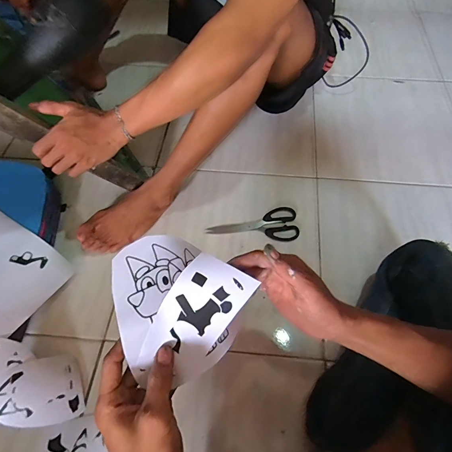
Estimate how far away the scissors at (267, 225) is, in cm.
69.1
